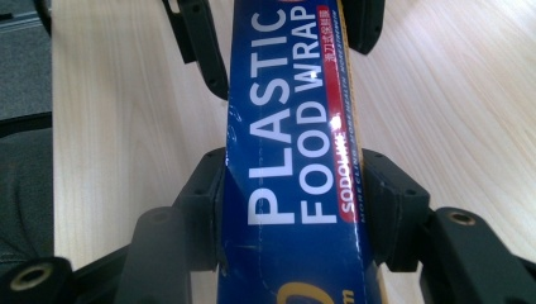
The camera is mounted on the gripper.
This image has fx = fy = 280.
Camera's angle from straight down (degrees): 24
